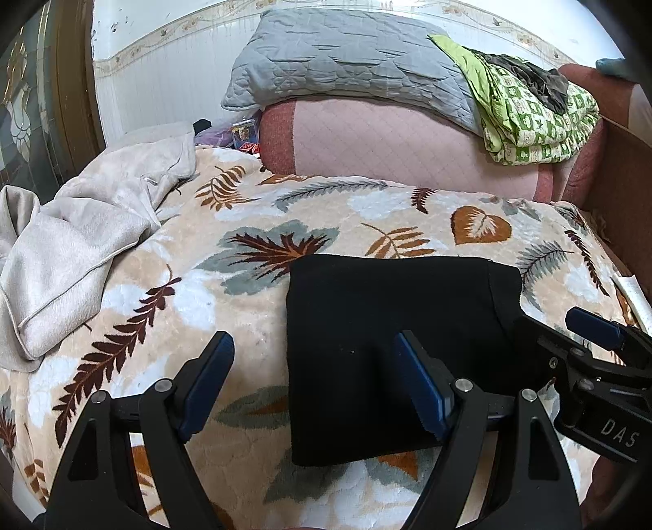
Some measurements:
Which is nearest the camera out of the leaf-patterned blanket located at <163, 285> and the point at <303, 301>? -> The point at <303, 301> sits closer.
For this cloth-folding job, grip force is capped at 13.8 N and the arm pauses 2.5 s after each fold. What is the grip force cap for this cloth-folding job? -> 13.8 N
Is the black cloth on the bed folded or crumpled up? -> Folded
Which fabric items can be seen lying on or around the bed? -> Leaf-print blanket, black folded cloth, light grey garment, grey quilted pillow, pink bolster, green-and-white checked cloth
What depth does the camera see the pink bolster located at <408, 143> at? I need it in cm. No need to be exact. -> That's 47 cm.
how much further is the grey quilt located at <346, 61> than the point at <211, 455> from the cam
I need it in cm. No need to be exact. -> About 27 cm.
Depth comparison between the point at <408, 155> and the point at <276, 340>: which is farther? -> The point at <408, 155>, by depth.
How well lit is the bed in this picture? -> The bed is brightly and fairly evenly lit, so its pattern shows clearly.
